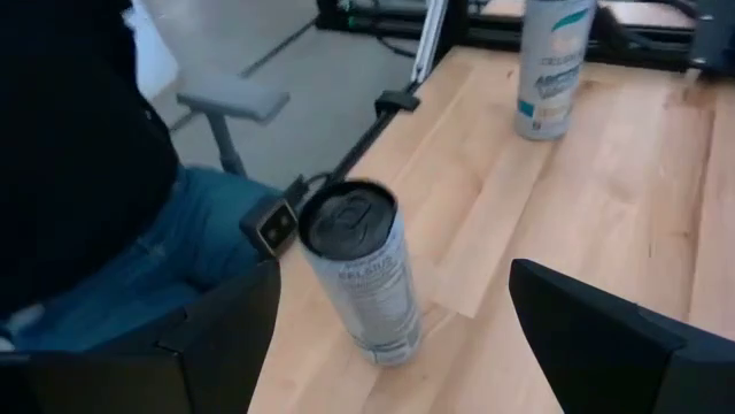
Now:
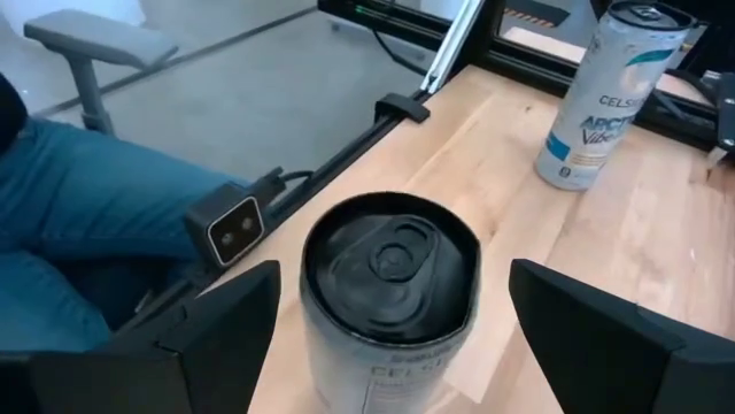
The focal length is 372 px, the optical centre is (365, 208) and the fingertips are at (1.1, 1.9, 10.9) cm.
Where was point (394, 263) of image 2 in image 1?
[348, 219]
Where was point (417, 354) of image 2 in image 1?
[359, 261]
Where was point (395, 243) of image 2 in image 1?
[346, 208]
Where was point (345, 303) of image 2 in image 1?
[323, 243]
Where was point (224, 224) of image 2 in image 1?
[268, 224]
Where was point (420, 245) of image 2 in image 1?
[361, 205]
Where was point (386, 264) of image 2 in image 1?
[343, 220]
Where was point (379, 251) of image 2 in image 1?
[338, 215]
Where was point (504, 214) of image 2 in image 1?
[488, 174]
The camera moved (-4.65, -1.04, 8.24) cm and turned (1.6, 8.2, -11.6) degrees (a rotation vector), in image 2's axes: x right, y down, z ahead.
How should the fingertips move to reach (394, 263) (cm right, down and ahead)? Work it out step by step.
Match in image 1: (348, 219)
Lens distortion: small
Corrected for the turn = (348, 219) rotated by (-1.6, -8.2, 11.6) degrees = (291, 220)
Disparity in x = 291 − 394 = -103 px
Pixels from centre = 291 − 365 = -74 px
Depth = (focal length × move right − pixels from centre × move ahead) / disparity = (372 × (-4.65) − (-74) × 8.24) / (-103) = (-1729.8 − (-609.76)) / (-103) = -1120.04 / (-103) = 10.9 cm
Right of the camera = (x − centre x) × depth / focal length = (394 − 365) × 10.9 / 372 = 0.8 cm
Down from the camera = (y − centre y) × depth / focal length = (263 − 208) × 10.9 / 372 = 1.6 cm
Offset = (right, down, depth) − fingertips = (0.8, 1.6, 10.9) − (1.1, 1.9, 10.9) = (-0.3, -0.3, 0.0) cm
Between the fingers? yes
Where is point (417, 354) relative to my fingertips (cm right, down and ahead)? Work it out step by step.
Match in image 1: (359, 261)
Lens distortion: small
Corrected for the turn = (359, 261) rotated by (-1.6, -8.2, 11.6) degrees = (294, 265)
Disparity in x = 294 − 417 = -123 px
Pixels from centre = 294 − 365 = -71 px
Depth = (focal length × move right − pixels from centre × move ahead) / disparity = (372 × (-4.65) − (-71) × 8.24) / (-123) = (-1729.8 − (-585.04)) / (-123) = -1144.76 / (-123) = 9.3 cm
Right of the camera = (x − centre x) × depth / focal length = (417 − 365) × 9.3 / 372 = 1.3 cm
Down from the camera = (y − centre y) × depth / focal length = (354 − 208) × 9.3 / 372 = 3.7 cm
Offset = (right, down, depth) − fingertips = (1.3, 3.7, 9.3) − (1.1, 1.9, 10.9) = (0.2, 1.8, -1.6) cm
Between the fingers? maybe
